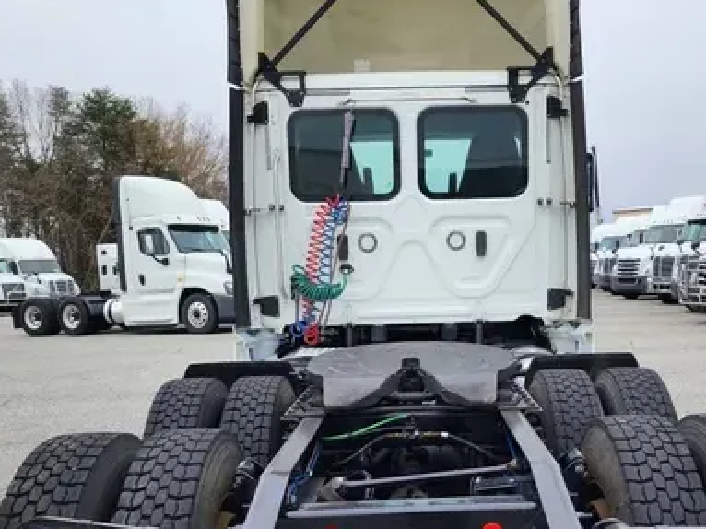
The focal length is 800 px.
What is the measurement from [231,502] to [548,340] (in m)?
2.90

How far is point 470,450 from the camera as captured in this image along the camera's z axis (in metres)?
3.12

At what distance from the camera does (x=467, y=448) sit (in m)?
3.11

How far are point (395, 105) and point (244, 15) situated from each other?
0.98m

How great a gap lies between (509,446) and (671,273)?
64.6ft

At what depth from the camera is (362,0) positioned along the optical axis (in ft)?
17.2

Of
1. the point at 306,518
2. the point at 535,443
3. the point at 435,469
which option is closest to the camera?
the point at 306,518

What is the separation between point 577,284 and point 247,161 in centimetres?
212

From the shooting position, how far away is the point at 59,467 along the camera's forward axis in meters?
2.48

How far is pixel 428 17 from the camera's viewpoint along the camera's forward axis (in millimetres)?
5267

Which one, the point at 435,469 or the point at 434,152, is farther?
the point at 434,152

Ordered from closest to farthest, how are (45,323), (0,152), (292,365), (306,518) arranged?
(306,518) < (292,365) < (45,323) < (0,152)

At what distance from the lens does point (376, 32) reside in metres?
5.38

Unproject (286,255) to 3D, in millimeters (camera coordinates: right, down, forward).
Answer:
(-397, -50, 4990)

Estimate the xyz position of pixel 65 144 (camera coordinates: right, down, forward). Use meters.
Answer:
(-14.44, -5.95, 43.09)

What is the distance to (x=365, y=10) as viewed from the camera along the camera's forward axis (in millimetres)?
5277

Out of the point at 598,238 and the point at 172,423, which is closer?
the point at 172,423

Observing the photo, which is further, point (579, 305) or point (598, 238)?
point (598, 238)

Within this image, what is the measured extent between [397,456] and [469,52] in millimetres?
3149

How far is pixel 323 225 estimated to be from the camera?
4870mm

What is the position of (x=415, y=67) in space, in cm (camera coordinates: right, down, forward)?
(43, -130, 545)

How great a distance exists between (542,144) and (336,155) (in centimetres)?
124

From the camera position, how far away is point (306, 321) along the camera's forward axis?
4925 millimetres
